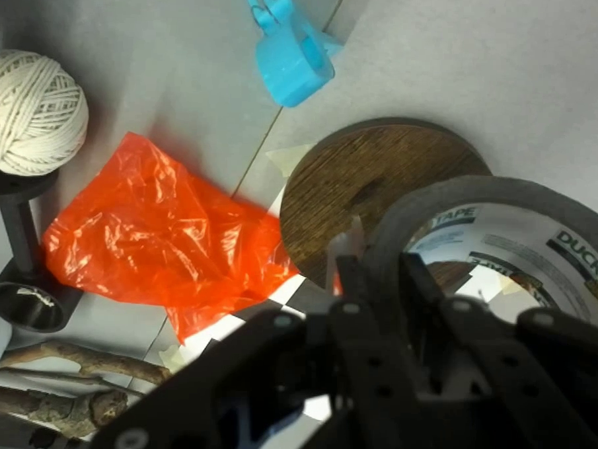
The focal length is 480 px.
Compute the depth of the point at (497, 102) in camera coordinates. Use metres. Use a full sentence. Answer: The point at (497, 102) sits 0.335 metres from the camera.
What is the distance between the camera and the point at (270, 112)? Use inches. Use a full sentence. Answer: The z-distance from the camera to the point at (270, 112) is 13.7 inches.
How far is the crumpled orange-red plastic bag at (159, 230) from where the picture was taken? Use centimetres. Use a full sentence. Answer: The crumpled orange-red plastic bag at (159, 230) appears at a camera distance of 38.6 centimetres.
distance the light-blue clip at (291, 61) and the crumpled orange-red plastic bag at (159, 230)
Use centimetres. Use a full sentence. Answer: A straight line from the light-blue clip at (291, 61) to the crumpled orange-red plastic bag at (159, 230) would be 21.6 centimetres long.
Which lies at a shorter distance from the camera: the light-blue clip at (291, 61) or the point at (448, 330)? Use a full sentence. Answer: Between the point at (448, 330) and the light-blue clip at (291, 61), the nearer to the camera turns out to be the point at (448, 330).
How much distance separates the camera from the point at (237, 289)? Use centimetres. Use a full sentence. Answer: The depth of the point at (237, 289) is 43.3 centimetres.
